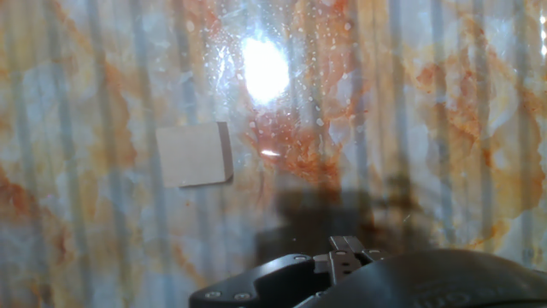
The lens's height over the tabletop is 0.422 m.
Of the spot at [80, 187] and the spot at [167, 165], the spot at [80, 187] is lower.
